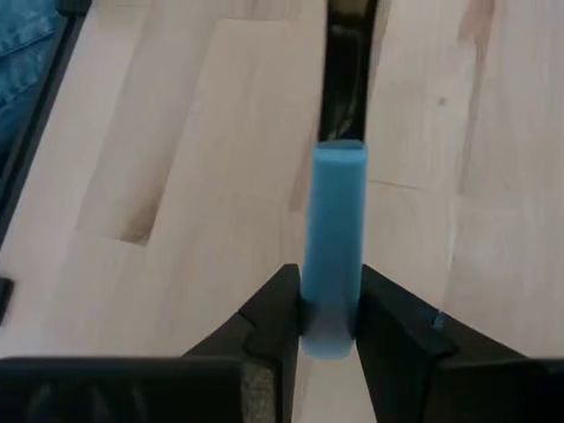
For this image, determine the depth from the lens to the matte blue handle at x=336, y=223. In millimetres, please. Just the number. 73
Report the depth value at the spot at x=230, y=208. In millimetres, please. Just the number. 184
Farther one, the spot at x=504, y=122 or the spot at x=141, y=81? spot at x=141, y=81
